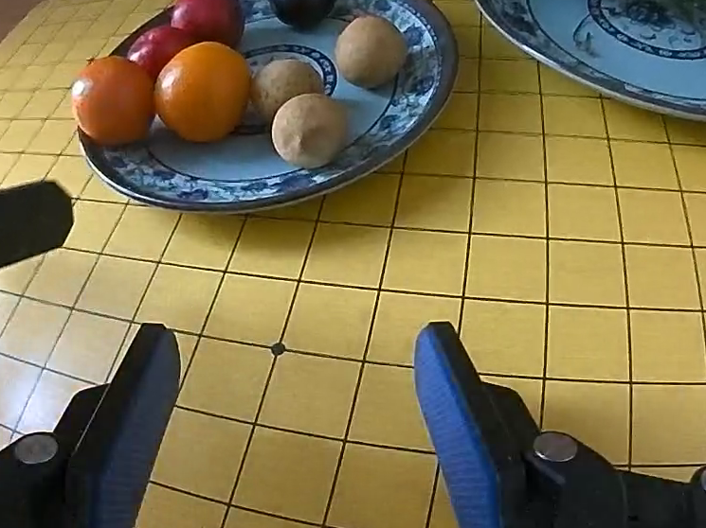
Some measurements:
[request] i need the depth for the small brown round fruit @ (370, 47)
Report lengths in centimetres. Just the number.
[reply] 19.8
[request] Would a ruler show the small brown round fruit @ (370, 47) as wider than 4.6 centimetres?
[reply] No
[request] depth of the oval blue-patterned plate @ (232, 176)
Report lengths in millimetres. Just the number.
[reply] 195
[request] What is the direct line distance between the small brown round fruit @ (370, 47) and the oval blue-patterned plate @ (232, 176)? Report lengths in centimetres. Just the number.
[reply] 6.5
